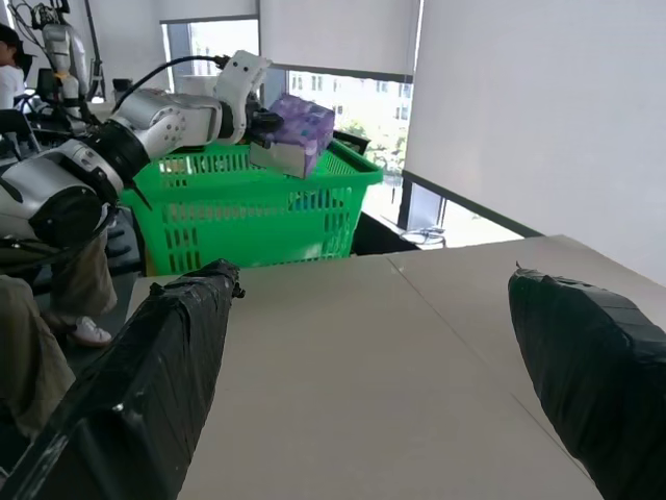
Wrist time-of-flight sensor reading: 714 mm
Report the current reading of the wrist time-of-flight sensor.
The wrist time-of-flight sensor reads 714 mm.
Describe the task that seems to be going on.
A robot arm seems to be moving a purple packet into or out of a green basket.
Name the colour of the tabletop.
Greyish beige
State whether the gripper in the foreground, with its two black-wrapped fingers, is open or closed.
Open
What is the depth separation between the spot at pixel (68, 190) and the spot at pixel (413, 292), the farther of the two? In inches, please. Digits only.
8.6
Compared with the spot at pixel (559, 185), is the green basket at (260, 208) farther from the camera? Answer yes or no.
no
